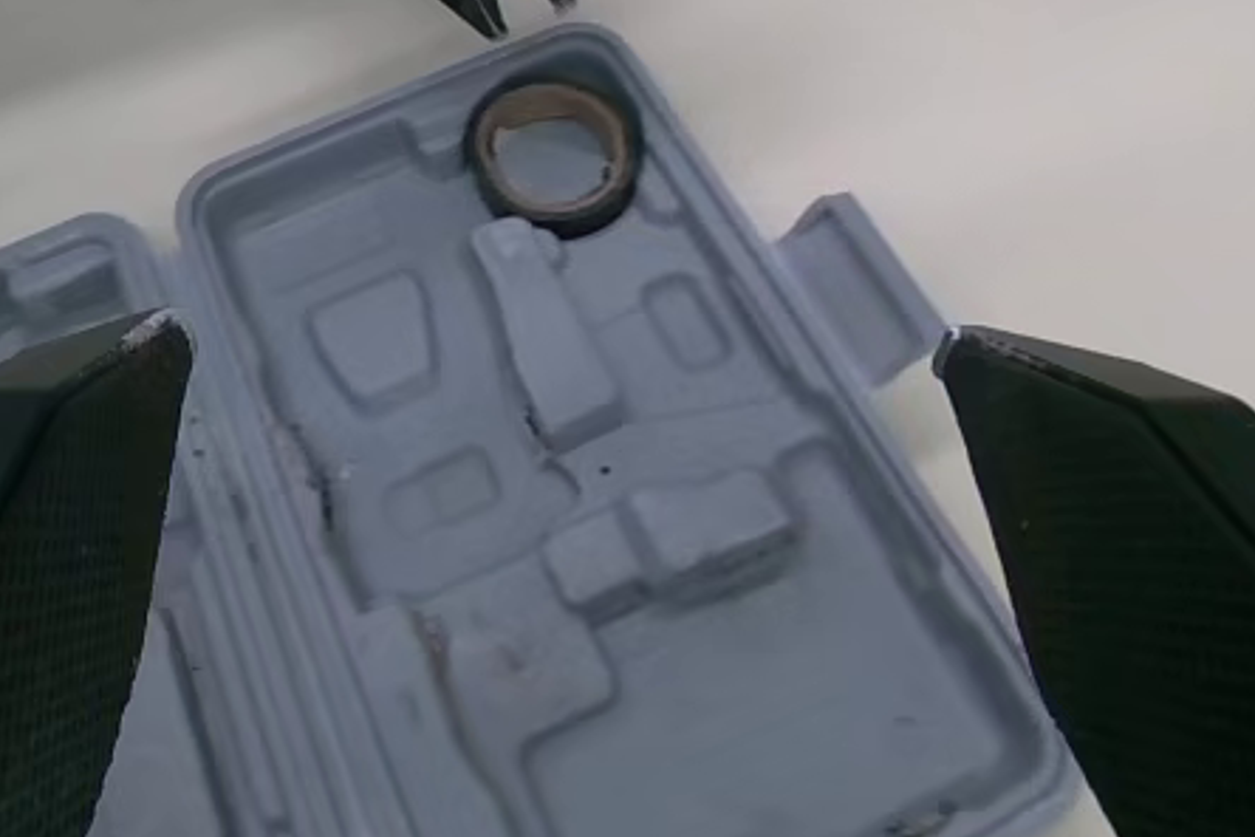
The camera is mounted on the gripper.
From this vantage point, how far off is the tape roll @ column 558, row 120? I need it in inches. 11.0in
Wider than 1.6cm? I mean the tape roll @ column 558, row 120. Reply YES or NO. YES
